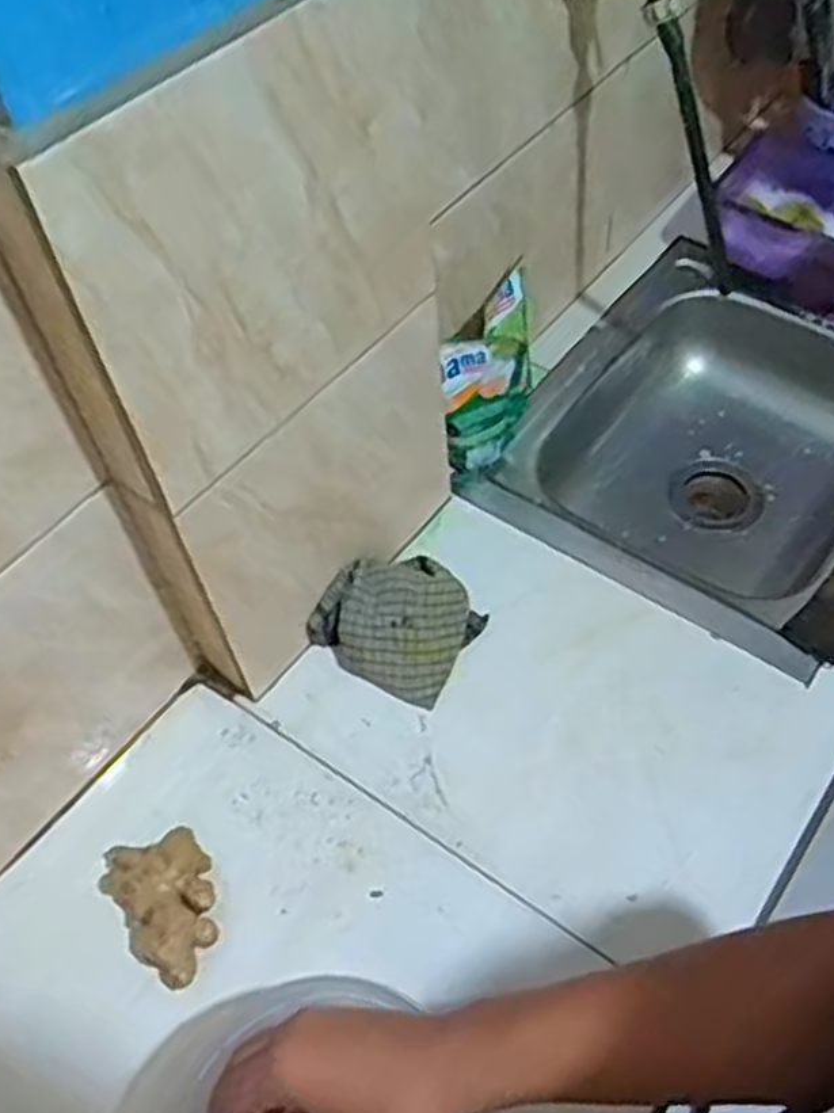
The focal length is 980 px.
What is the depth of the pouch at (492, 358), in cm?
97.1
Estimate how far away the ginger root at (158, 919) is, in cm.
73.5
